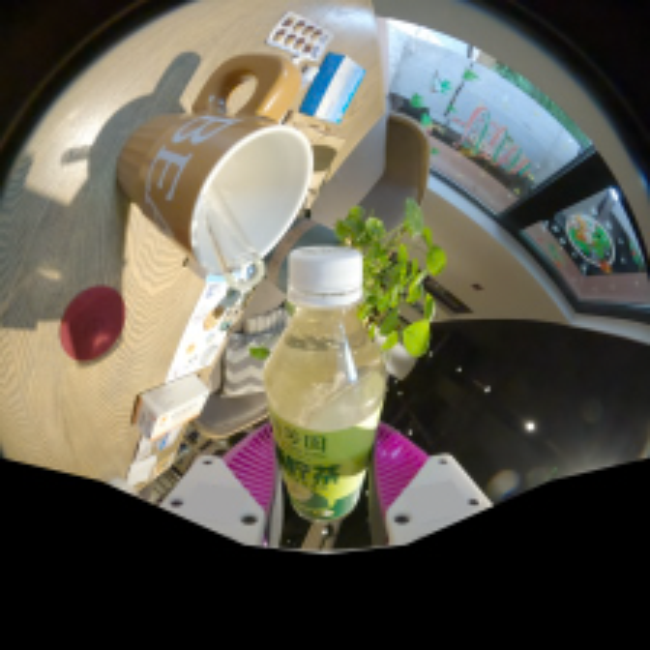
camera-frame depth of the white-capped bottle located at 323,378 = 9 cm
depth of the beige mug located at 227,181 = 14 cm
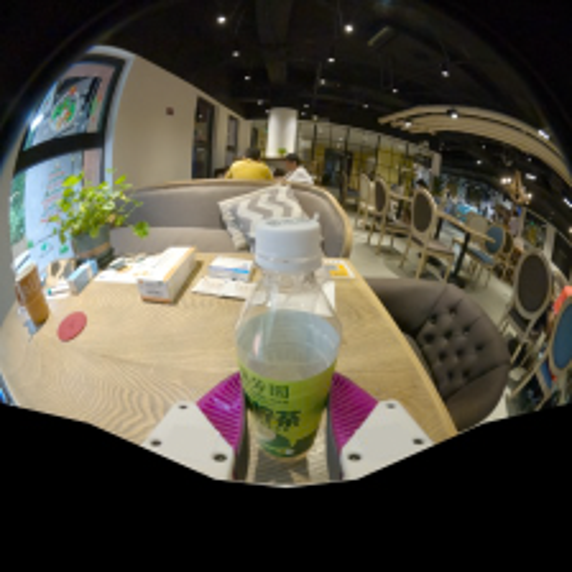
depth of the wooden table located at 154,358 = 27 cm
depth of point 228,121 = 402 cm
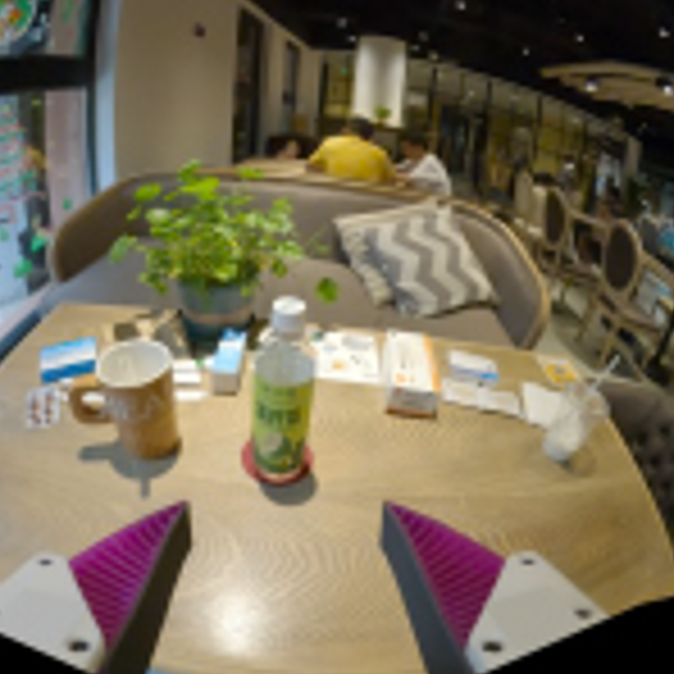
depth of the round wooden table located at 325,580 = 35 cm
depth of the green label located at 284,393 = 38 cm
